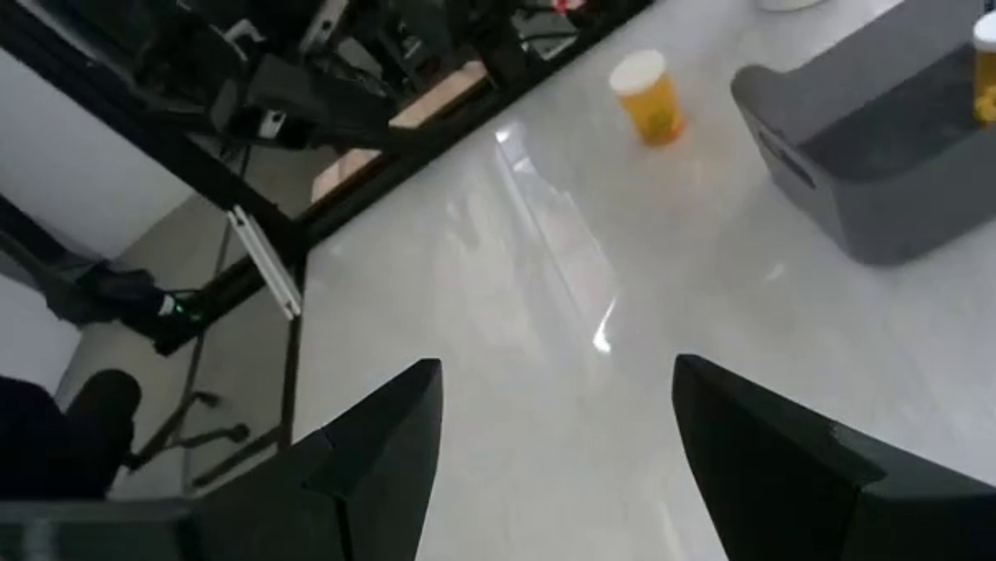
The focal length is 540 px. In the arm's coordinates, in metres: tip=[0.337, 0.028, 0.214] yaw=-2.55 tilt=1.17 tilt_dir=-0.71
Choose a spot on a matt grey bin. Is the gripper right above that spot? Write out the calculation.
Matt grey bin: at (871, 147)
Where the gripper would land: below the picture
Offset right in the picture ~ 0.130 m
Offset up in the picture ~ 0.245 m
Picture right, in the arm's axes = (cos(yaw), sin(yaw)) = (cos(-2.55), sin(-2.55)) = (-0.830, -0.558)
Picture up, in the arm's axes = (-sin(yaw), cos(yaw)) = (0.558, -0.830)
Move = offset right * picture right + offset up * picture up = 0.130 * (-0.830, -0.558) + 0.245 * (0.558, -0.830) = (0.029, -0.276) m
Target = tip + move = (0.337, 0.028) + (0.029, -0.276) = (0.366, -0.248) m
Distance to move = sqrt(0.029**2 + (-0.276)**2) = 0.278 m
Lined up (within 0.02 m)? 0.278 >= 0.02, so no
